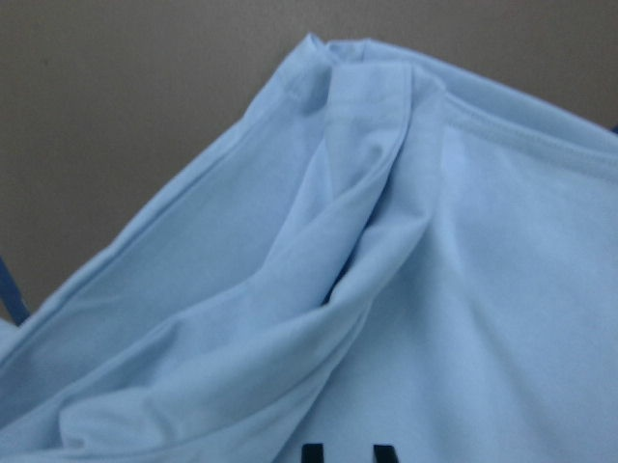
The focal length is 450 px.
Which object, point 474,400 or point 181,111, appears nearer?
point 474,400

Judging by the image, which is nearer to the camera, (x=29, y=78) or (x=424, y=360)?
(x=424, y=360)

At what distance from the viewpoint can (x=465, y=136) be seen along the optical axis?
20.7cm

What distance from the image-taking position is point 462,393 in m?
0.19

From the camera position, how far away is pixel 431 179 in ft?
0.65

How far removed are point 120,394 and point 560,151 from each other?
223mm

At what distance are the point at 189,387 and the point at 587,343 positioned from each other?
0.17 metres

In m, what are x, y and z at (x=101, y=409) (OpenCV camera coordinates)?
(-0.090, 0.078, 0.193)

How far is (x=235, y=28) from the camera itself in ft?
0.71

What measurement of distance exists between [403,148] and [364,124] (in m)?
0.02

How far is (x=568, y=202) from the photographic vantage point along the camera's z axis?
202mm

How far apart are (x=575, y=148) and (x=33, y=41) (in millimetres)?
267

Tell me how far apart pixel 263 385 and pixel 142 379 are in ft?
0.19

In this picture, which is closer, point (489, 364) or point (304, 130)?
point (489, 364)

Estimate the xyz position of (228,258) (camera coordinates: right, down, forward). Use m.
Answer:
(-0.038, 0.013, 0.208)

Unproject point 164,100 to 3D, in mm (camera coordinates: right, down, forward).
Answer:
(-70, -63, 216)

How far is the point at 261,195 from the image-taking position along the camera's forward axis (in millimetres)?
210

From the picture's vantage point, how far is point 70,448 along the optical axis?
19.2 cm

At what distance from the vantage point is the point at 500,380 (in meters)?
0.19

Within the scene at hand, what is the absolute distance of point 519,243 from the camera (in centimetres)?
20.1

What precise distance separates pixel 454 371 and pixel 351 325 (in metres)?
0.05
